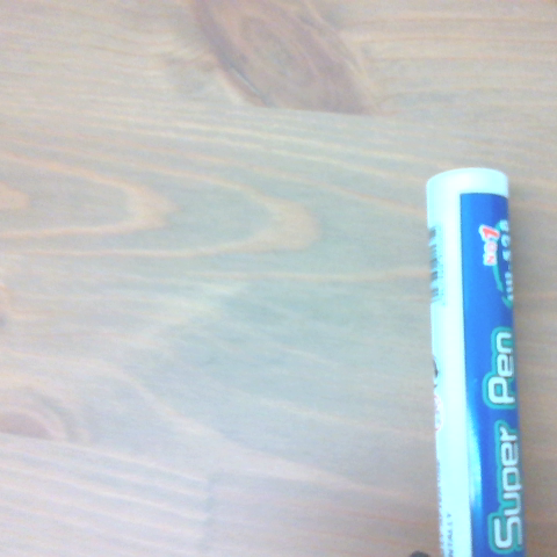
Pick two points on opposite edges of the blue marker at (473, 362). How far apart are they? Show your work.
Actual span ≈ 1.6 cm
Edge pixels: (435, 365), (512, 361)
Span in pixels = √((512 − 435)² + (365 − 361)²) = 77 px
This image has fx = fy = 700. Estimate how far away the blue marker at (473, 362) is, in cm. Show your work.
Depth = focal length × actual span ÷ span in pixels = 700 × 1.6 ÷ 77 = 14.5 cm
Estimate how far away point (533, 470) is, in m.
0.162
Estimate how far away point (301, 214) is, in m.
0.176
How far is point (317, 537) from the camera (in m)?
0.169
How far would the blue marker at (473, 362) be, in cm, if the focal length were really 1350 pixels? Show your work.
Depth = focal length × actual span ÷ span in pixels = 1350 × 1.6 ÷ 77 = 28.1 cm
